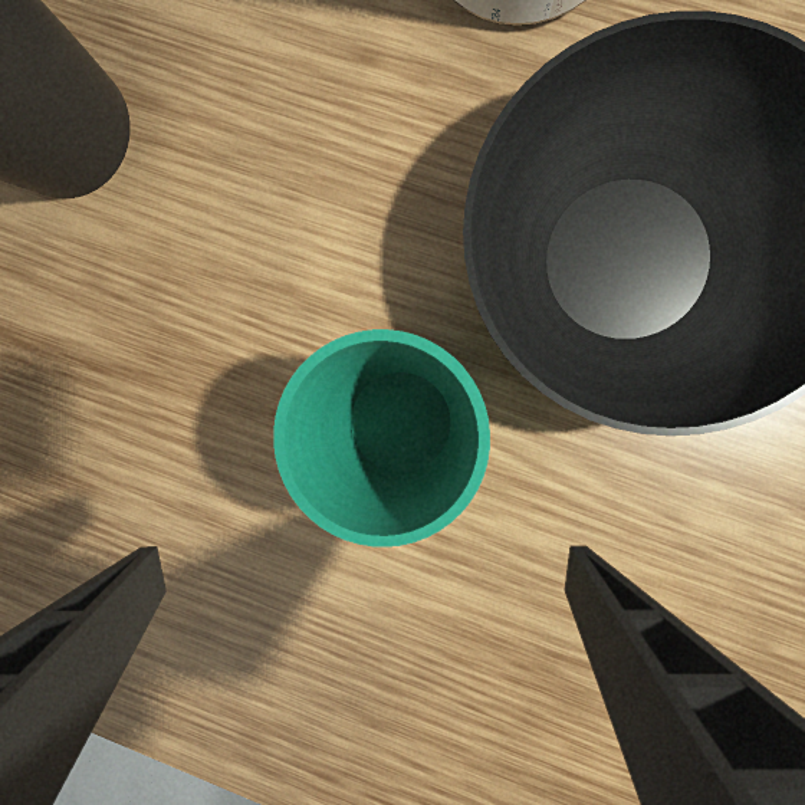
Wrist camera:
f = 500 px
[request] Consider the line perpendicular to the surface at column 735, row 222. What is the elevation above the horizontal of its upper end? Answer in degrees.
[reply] around 54°
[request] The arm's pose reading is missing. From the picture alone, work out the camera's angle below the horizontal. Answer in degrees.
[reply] around 85°
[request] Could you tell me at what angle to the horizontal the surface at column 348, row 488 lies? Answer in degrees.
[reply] around 83°
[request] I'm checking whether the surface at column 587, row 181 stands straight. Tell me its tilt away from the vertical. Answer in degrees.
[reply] around 57°
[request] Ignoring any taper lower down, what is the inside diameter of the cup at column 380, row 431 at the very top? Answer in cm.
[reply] around 4.5 centimetres
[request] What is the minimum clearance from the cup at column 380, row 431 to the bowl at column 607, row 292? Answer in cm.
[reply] around 1.4 centimetres
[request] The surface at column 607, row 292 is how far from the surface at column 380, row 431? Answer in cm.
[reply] around 8.7 centimetres
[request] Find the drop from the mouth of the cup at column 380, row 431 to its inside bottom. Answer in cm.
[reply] around 5.2 centimetres
